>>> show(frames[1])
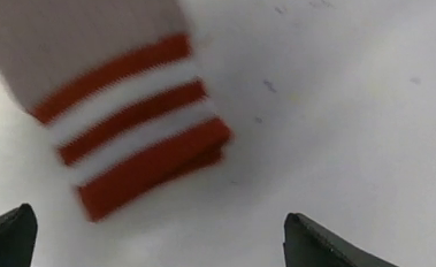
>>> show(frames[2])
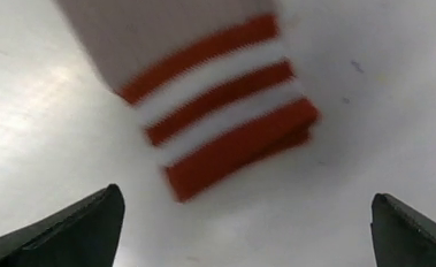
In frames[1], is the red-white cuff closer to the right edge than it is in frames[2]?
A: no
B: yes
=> A
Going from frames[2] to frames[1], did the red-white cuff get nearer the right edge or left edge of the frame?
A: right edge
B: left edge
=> B
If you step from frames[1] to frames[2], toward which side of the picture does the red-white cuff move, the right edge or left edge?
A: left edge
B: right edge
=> B
